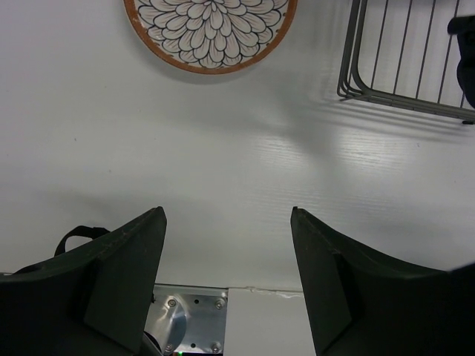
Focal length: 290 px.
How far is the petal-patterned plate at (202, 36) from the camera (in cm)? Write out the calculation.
Actual size ≈ 16.7 cm
Edge pixels: (140, 37), (283, 37)
Apparent size = 283 - 140 = 143 px
Distance = focal length × actual size / apparent size = 290 × 16.7 / 143 = 33.9 cm
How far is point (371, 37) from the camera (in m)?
0.379
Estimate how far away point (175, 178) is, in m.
0.377
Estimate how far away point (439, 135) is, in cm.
39.1
